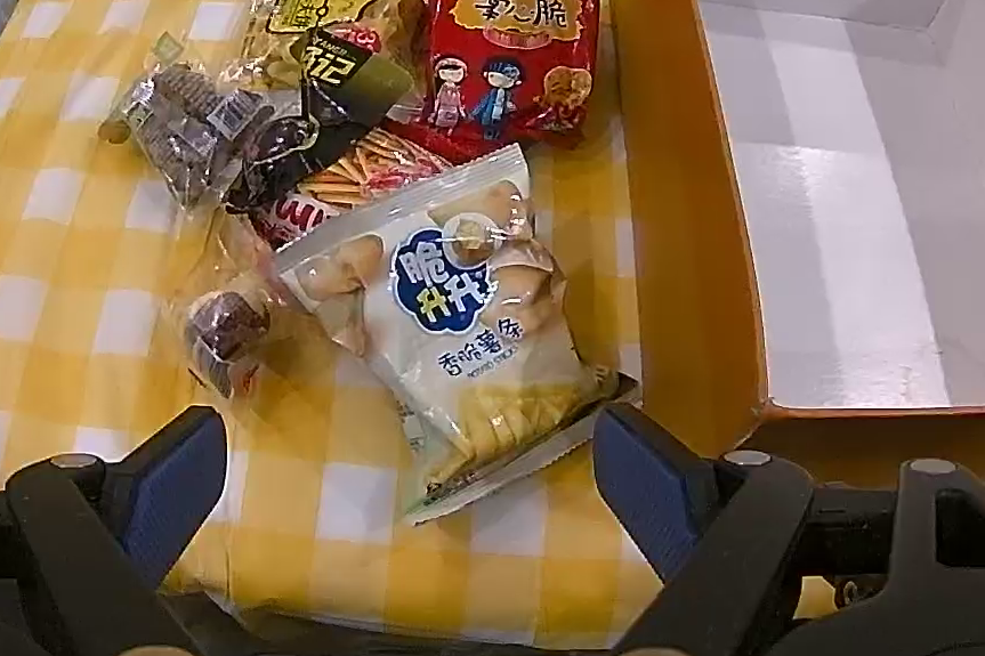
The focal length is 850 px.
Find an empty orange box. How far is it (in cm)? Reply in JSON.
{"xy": [680, 165], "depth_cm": 29.7}
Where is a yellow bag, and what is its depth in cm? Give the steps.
Pixel: (332, 6)
Opposite edges: (248, 9), (415, 31)
Apparent size = √((415 - 248)² + (31 - 9)²) = 168 px
True size ≈ 8.7 cm
Distance from the camera = focal length · true size / apparent size = 850 · 8.7 / 168 = 44.0 cm
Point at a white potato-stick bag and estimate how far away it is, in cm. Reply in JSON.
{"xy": [463, 325], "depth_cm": 30.2}
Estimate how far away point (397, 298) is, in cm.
29.5
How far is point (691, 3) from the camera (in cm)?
28.8
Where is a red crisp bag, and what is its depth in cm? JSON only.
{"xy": [511, 46], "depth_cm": 40.0}
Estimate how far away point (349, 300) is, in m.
0.295
